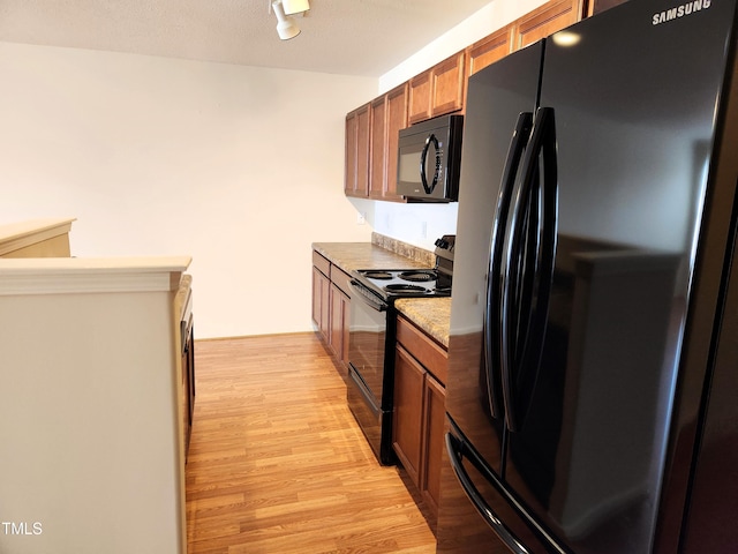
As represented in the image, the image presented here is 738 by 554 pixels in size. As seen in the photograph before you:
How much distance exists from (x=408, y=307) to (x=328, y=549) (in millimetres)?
1052

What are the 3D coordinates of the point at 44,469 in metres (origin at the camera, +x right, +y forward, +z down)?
(-0.88, 1.30, 0.52)

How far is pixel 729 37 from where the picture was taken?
64 cm

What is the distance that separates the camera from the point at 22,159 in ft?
12.5

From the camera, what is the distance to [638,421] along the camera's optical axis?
767 millimetres

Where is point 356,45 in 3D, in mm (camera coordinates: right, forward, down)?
(-89, 3496, -1694)

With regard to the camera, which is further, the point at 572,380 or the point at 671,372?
the point at 572,380

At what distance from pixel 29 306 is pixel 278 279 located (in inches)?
133

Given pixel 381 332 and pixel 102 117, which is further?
pixel 102 117

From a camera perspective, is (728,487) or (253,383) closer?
(728,487)

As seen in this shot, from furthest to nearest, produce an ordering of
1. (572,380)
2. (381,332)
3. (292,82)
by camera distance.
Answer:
(292,82) > (381,332) > (572,380)

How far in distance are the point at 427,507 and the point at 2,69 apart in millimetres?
4309

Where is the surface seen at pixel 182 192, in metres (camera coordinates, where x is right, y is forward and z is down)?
(-1.64, 4.19, -0.74)

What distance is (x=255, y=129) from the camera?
4277 mm

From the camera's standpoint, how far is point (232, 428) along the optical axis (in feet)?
9.42

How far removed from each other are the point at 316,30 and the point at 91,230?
8.21ft

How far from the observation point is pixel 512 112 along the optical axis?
1.10 meters

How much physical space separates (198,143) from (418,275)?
7.92 ft

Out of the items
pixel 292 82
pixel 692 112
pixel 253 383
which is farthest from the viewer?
pixel 292 82

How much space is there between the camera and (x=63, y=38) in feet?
11.5

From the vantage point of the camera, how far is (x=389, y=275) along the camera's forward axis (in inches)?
117

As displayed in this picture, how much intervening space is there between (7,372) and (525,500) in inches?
51.9

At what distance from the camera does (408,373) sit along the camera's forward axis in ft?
7.16
